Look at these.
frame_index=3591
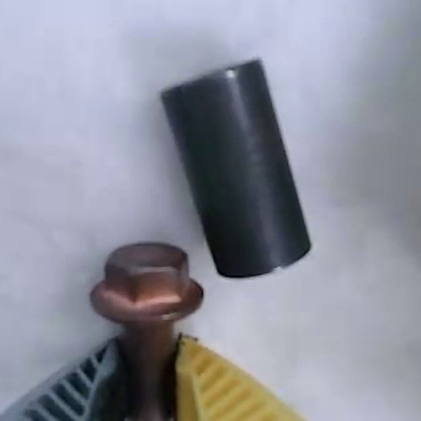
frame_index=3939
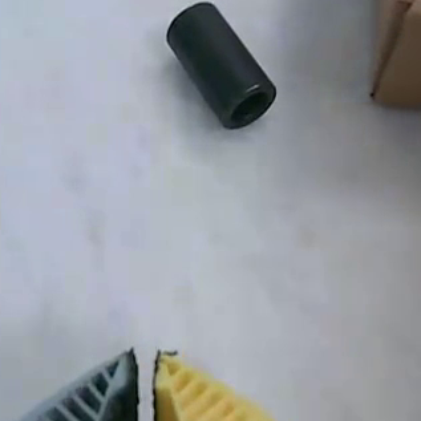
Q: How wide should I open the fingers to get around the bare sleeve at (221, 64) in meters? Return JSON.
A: {"answer_m": 0.018}
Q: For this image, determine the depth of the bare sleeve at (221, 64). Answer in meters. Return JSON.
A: {"answer_m": 0.172}
